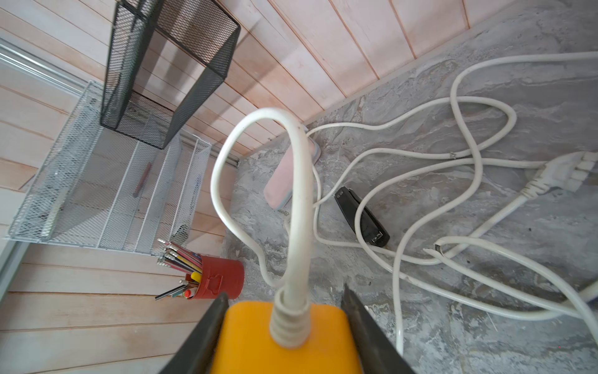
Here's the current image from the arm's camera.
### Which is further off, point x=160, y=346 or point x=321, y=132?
Point x=160, y=346

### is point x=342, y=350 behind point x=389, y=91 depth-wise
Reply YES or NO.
NO

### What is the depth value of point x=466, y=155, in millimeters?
275 mm

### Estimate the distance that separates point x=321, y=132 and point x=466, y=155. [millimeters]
284 mm

